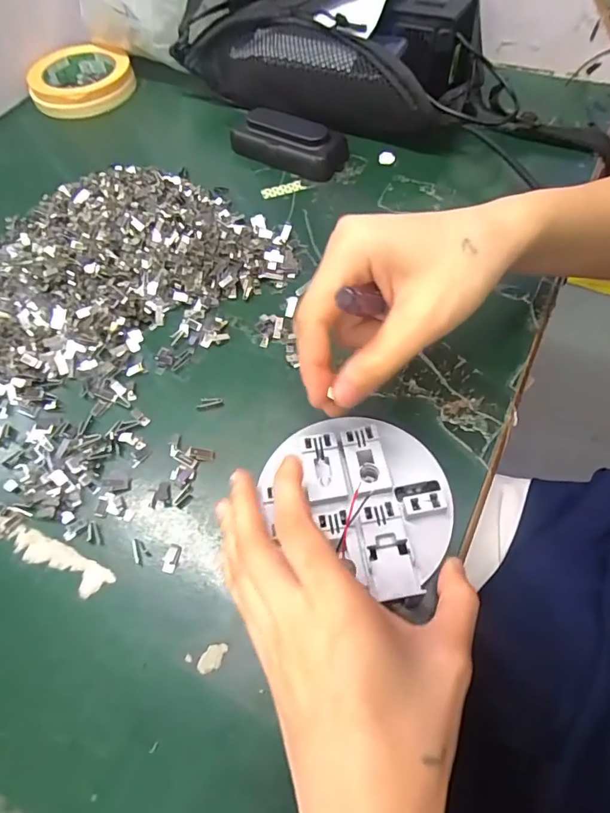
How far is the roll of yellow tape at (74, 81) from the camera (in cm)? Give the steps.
Opposite edges: (26, 81), (136, 81)
Real span ≈ 12.1 cm
Apparent span = 136 - 26 = 110 px
Focal length ≈ 470 px
Depth = focal length * real span / apparent span = 470 * 12.1 / 110 = 51.7 cm
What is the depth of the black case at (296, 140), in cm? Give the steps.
Opposite edges: (234, 128), (342, 169)
Real span ≈ 10.3 cm
Apparent span = sqrt((342 - 234)^2 + (169 - 128)^2) = 116 px
Depth = focal length * real span / apparent span = 470 * 10.3 / 116 = 41.7 cm
